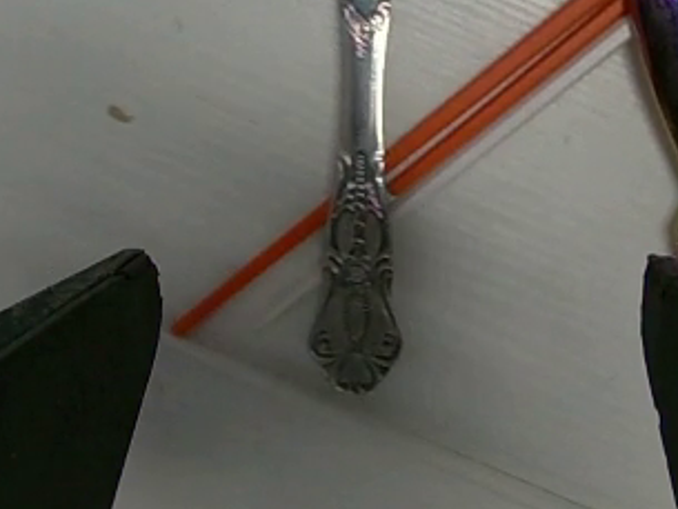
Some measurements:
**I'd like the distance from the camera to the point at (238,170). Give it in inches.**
9.8 inches

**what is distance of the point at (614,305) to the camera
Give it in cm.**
25.3 centimetres

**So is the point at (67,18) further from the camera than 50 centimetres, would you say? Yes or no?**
no

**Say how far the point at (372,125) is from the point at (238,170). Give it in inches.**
1.6 inches

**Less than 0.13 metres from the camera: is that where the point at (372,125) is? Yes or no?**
no

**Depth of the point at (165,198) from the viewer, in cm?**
25.1 centimetres

